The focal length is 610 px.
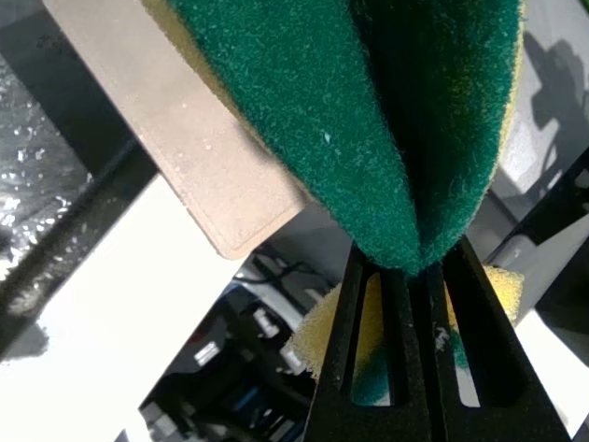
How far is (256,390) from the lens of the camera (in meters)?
1.152

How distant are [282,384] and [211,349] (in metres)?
0.148

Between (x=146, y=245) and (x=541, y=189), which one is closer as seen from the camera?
(x=146, y=245)

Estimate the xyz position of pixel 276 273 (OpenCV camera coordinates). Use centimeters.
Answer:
(-3.4, 10.6, 122.8)

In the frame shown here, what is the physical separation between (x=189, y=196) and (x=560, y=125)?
1.588 feet

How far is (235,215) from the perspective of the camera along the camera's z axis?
0.512 metres

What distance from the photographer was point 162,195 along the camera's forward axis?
49.1 centimetres

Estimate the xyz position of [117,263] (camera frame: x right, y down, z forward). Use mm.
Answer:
(-131, 33, 468)

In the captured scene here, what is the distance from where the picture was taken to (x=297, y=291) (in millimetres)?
1239

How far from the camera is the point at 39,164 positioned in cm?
65.6

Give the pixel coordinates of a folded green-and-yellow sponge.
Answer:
(357, 68)

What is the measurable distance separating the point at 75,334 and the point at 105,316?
0.078ft

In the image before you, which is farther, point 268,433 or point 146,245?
point 268,433

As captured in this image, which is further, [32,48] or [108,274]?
[32,48]

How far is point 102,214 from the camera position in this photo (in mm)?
645

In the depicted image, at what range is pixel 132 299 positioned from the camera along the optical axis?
469 mm

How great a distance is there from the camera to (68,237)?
25.40 inches

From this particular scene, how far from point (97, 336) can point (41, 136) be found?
0.293 metres
